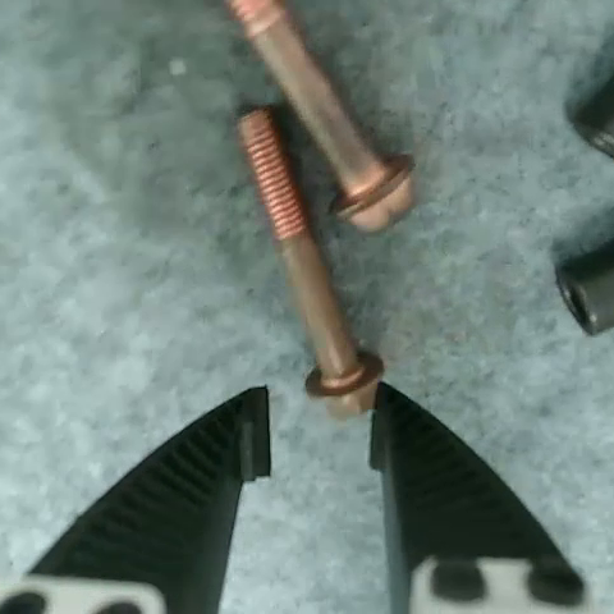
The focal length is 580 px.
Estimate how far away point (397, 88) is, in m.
0.125
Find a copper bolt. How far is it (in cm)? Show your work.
Location: (347, 374)
Edge pixels: (250, 168), (361, 414)
Size in the image = sqrt((361 - 250)^2 + (414 - 168)^2) = 270 px
Physical size: about 6.4 cm
Distance = focal length * physical size / size in the image = 580 * 6.4 / 270 = 13.7 cm
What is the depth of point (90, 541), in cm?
8.5
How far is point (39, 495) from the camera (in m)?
0.172
